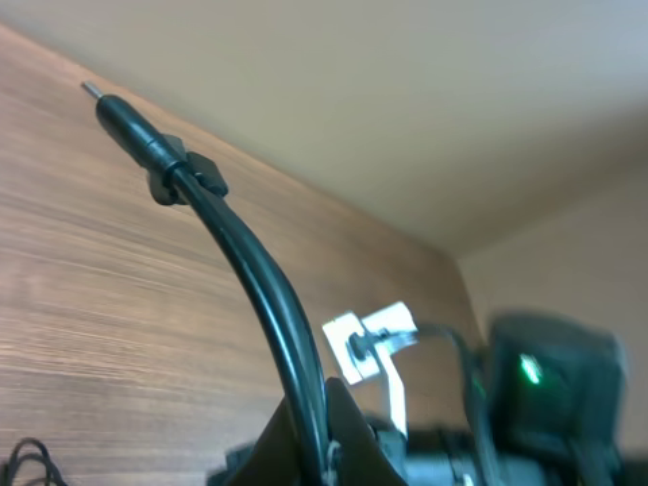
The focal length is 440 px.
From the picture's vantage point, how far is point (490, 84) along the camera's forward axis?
2.162 feet

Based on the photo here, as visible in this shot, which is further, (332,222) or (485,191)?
(485,191)

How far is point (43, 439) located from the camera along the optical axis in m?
0.348

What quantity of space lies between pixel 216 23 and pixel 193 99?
4.85 inches

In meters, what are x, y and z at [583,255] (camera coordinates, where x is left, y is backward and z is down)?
(-0.533, -0.891, 0.026)

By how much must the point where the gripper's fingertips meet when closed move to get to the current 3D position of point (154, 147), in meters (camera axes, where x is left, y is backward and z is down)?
(0.038, -0.004, -0.056)

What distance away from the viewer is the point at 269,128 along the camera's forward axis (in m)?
0.688

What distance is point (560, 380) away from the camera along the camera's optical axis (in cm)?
22.4

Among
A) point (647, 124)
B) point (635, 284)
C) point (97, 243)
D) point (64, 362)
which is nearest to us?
point (64, 362)

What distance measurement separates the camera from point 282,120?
67.8cm

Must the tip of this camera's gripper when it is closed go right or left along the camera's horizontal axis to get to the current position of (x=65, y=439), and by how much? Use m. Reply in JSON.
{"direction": "left", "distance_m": 0.213}

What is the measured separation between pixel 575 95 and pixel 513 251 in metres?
0.403

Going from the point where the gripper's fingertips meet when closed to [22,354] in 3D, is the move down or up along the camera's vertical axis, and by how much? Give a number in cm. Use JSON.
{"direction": "down", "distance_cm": 6.0}

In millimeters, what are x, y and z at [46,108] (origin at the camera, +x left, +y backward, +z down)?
(313, -489, -151)

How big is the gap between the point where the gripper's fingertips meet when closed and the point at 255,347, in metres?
0.464

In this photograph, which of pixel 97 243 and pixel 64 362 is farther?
pixel 97 243

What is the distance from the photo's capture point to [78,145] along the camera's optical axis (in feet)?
1.629

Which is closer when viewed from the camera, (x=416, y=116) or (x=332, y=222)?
(x=416, y=116)

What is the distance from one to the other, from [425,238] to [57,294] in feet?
2.509

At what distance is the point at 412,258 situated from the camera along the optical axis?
3.119 feet

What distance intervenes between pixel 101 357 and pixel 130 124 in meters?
0.372

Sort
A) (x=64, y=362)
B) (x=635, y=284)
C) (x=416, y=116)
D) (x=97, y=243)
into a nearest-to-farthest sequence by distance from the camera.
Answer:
(x=64, y=362)
(x=97, y=243)
(x=416, y=116)
(x=635, y=284)

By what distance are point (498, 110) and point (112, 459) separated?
69.5cm

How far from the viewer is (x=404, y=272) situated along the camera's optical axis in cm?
90.0

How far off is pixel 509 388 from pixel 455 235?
0.801 meters

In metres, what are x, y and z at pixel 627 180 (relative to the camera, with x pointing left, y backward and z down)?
(-0.606, -0.867, -0.126)

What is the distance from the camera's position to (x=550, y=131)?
75.6cm
